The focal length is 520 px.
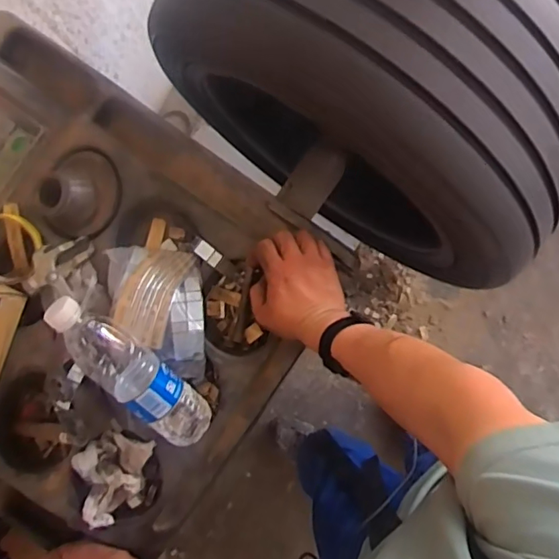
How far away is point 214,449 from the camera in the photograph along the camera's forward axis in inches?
24.89

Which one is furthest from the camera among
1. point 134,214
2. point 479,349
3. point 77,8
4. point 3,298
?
point 479,349

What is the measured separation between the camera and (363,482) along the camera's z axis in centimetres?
78.9

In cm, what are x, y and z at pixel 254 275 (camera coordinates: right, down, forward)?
(-3.1, -0.5, 64.1)

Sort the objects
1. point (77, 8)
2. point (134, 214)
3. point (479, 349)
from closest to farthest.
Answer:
point (134, 214) < point (77, 8) < point (479, 349)

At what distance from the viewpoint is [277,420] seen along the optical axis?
1.36m

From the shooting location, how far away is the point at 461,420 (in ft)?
1.19

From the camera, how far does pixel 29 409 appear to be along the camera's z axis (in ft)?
2.19

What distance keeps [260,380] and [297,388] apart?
776 millimetres

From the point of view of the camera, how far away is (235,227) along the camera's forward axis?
2.131 ft

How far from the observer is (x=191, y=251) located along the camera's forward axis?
657mm

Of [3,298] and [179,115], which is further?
[179,115]

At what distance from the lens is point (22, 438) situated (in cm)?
64.1

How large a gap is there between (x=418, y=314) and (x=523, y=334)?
0.28 meters

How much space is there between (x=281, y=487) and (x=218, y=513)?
179 mm

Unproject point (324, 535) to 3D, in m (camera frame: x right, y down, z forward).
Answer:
(0.069, 0.393, 0.796)

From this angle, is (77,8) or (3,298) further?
(77,8)

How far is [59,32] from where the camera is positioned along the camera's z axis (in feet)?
3.21

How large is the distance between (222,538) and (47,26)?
49.58 inches

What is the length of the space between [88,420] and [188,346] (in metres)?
0.15

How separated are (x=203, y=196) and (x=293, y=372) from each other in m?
0.82

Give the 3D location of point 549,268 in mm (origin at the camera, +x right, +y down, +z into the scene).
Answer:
(695, -28, 1334)
